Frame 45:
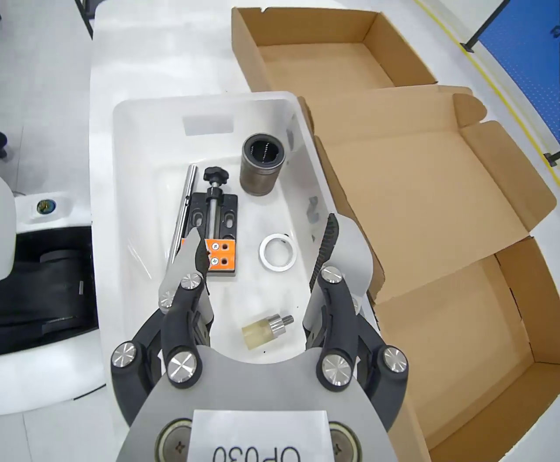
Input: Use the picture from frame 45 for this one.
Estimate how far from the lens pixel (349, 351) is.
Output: 6.4 cm
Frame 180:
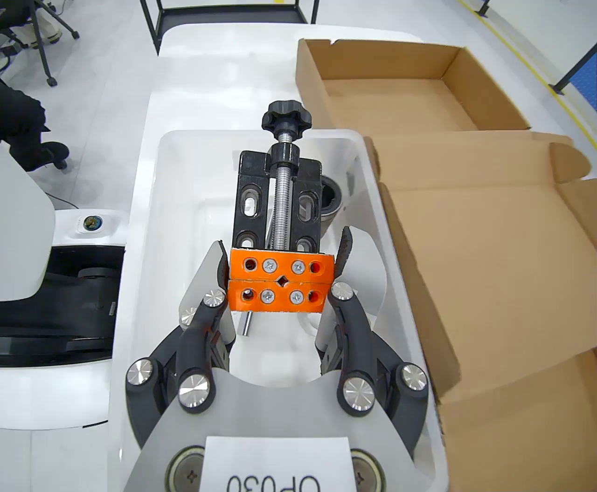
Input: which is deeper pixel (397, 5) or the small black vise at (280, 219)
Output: pixel (397, 5)
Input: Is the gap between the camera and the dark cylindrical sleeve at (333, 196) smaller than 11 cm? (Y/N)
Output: N
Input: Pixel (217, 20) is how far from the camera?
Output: 105.6 cm
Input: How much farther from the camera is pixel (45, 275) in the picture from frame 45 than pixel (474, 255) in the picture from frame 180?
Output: 32.7 cm
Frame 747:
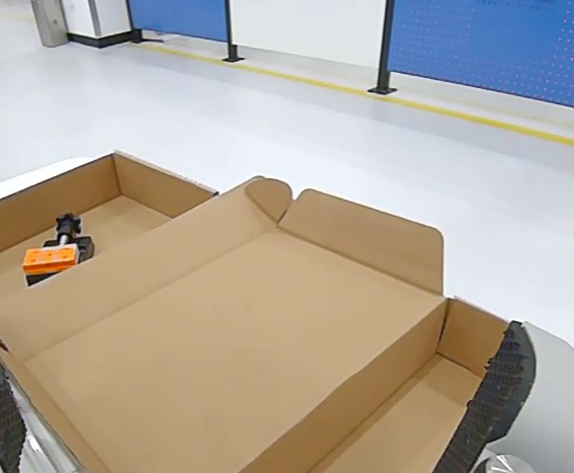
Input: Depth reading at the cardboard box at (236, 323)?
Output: 41.5 cm
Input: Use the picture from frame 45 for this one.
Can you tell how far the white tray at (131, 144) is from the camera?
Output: 23.5 cm
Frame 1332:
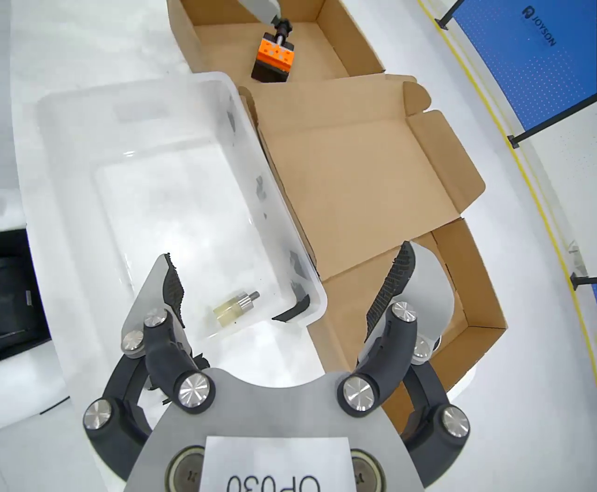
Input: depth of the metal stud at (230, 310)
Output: 27.6 cm
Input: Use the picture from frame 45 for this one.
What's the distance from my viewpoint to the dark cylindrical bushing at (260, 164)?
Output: 23.9 cm
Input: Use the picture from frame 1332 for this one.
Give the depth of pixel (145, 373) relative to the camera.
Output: 8.1 cm
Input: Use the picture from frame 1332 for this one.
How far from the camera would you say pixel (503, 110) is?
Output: 205.6 cm
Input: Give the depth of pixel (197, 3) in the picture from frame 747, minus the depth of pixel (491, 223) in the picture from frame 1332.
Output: 262.6 cm
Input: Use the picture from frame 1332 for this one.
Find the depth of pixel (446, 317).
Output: 8.1 cm
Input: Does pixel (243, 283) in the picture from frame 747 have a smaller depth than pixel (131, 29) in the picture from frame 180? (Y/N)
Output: Y
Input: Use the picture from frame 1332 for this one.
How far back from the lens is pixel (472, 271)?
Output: 38.7 cm
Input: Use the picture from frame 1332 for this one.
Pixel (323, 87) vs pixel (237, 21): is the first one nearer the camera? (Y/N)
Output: Y
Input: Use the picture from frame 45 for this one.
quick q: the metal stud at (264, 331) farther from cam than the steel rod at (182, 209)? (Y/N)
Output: N
